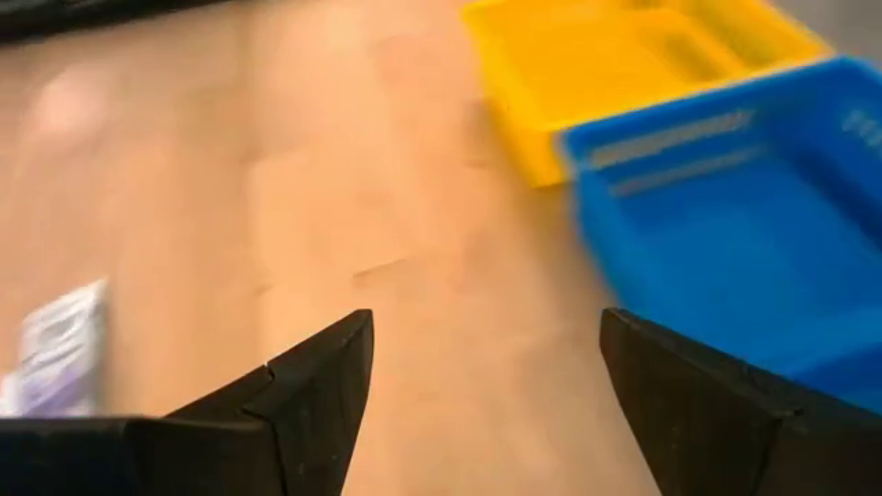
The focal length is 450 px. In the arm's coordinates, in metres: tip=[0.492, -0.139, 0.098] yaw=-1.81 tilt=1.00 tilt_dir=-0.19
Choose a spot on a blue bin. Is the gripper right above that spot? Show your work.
Blue bin: at (731, 174)
Where the gripper would land: (486, 430)
Gap right in the image ≈ 0.140 m
Gap up in the image ≈ 0.128 m
Image right, in the arm's axes = (cos(yaw), sin(yaw)) = (cos(-1.81), sin(-1.81)) = (-0.237, -0.972)
Image up, in the arm's axes = (-sin(yaw), cos(yaw)) = (0.972, -0.237)
Move = gap right · image right + gap up · image up = 0.140 · (-0.237, -0.972) + 0.128 · (0.972, -0.237) = (0.091, -0.166) m
Target = tip + move = (0.492, -0.139) + (0.091, -0.166) = (0.583, -0.305) m
Length of the move = √(0.091² + (-0.166)²) = 0.189 m
Lined up (within 0.02 m)? 0.189 ≥ 0.02, so no
